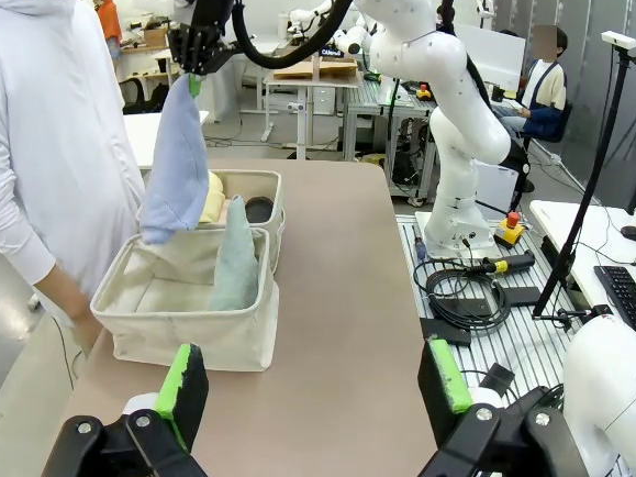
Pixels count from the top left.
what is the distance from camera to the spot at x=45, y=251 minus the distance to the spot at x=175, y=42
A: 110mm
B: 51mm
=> A: 110mm
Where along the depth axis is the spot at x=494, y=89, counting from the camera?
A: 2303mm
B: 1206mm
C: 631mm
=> A: 2303mm
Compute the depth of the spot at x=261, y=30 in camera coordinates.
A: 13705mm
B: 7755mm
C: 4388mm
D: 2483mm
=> C: 4388mm
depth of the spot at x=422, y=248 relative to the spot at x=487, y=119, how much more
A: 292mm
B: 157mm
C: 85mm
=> A: 292mm
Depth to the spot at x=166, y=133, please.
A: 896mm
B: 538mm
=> B: 538mm
